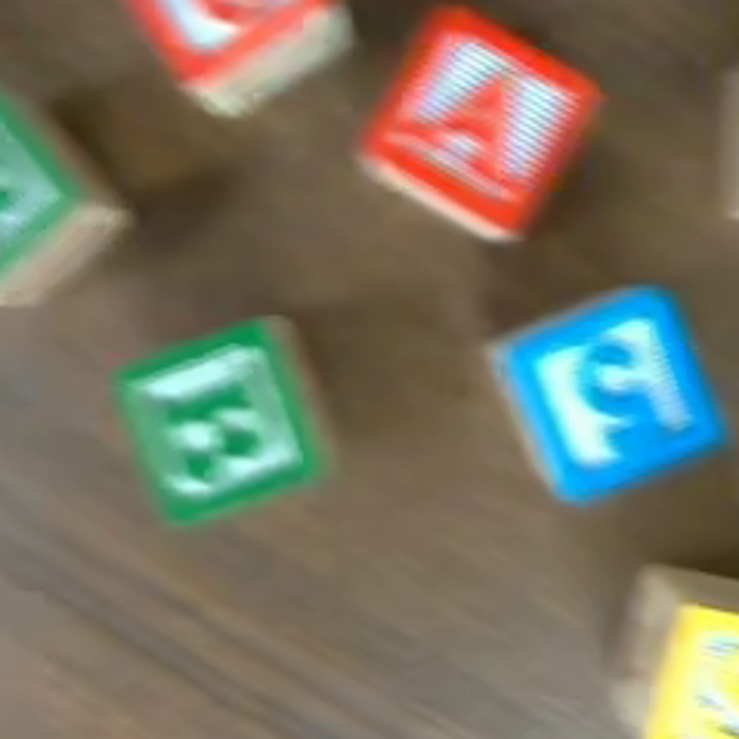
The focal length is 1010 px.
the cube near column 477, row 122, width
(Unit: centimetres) 3.4
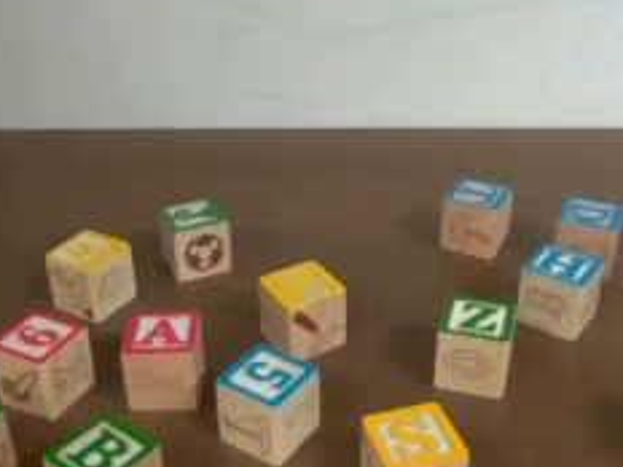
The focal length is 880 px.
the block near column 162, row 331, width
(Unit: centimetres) 3.4
